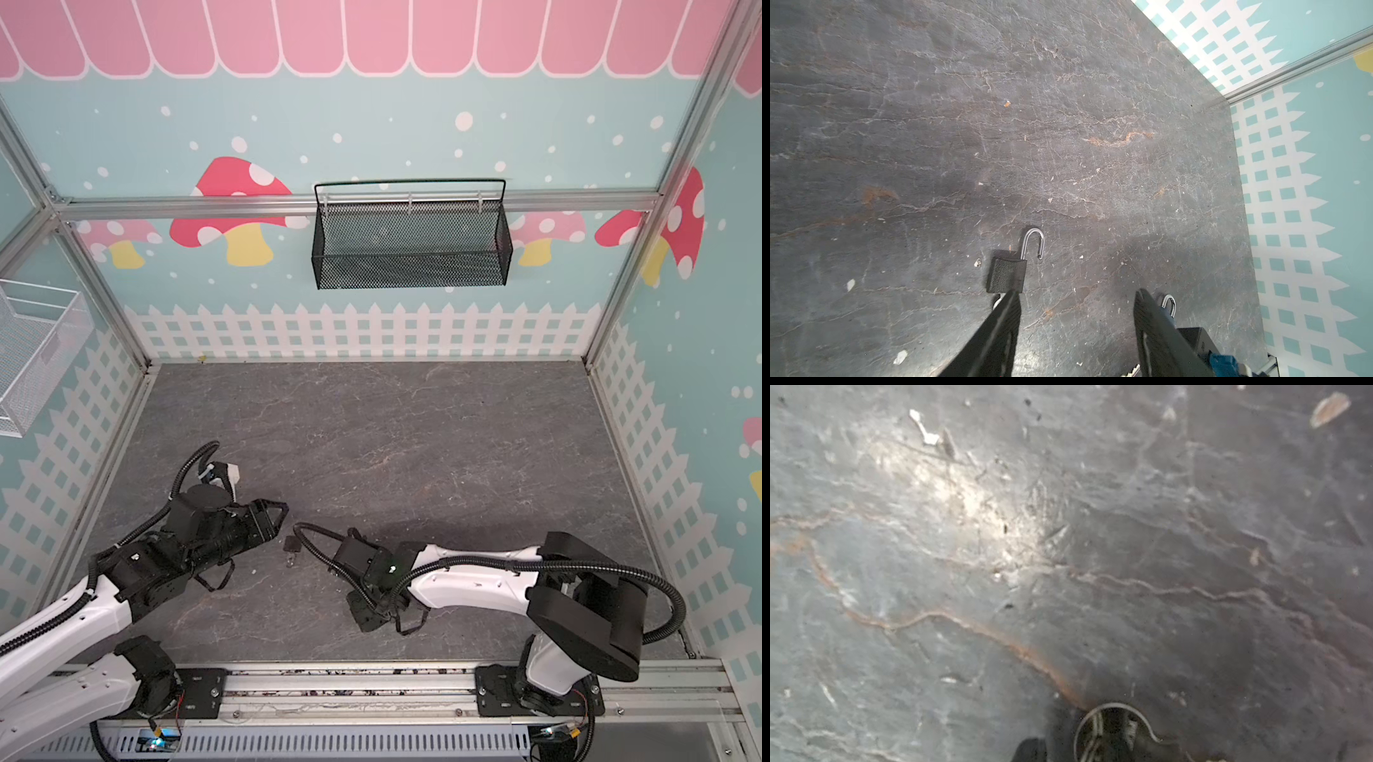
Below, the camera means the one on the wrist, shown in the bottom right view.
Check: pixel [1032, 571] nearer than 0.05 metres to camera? no
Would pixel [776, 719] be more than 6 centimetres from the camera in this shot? yes
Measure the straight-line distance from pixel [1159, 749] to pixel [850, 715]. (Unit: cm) 7.5 centimetres
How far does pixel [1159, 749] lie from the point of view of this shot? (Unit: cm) 10.5 centimetres
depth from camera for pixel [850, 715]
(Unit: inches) 4.6 inches
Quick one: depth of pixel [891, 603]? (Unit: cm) 10.5 centimetres
